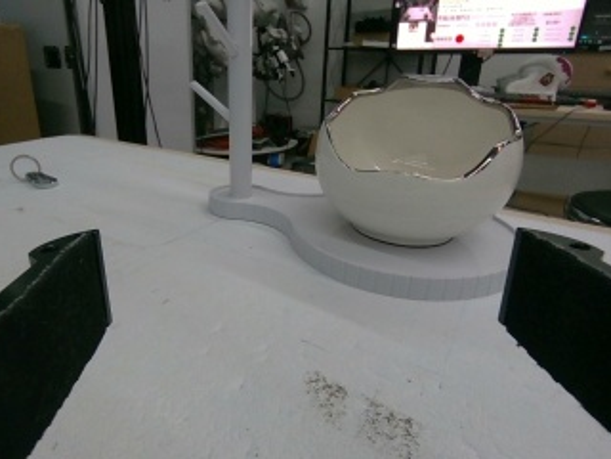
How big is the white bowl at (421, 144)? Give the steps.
Real size ~ 12.3 cm
Edges: (317, 161), (522, 161)
Apparent size = 522 - 317 = 205 px
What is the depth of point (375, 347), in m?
0.21
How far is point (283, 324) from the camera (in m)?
0.23
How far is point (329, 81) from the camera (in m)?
3.27
